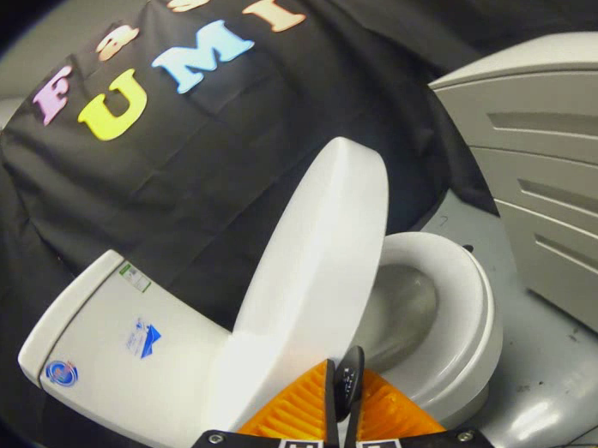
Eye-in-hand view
Q: Is the spot at pixel (387, 97) more remote from the camera than the tank at (124, 349)?
A: Yep
Q: what's the real distance the tank at (124, 349) to the spot at pixel (466, 106)
A: 572 mm
Q: Say whether the spot at pixel (127, 198) is located less than 1600 mm from the camera that shot this.
A: Yep
Q: Find the real distance, not the image one, between the spot at pixel (387, 97) and the spot at pixel (127, 198).
A: 1099 mm
Q: Which is the more distant of the spot at pixel (244, 113) and the spot at pixel (462, 224)?
A: The spot at pixel (244, 113)
Q: Depth ordering question: the spot at pixel (269, 118) in front of the spot at pixel (466, 106) relative to the camera?
A: Nope
Q: If I'm looking through this camera, how far away is the spot at pixel (477, 135)?
A: 308 mm
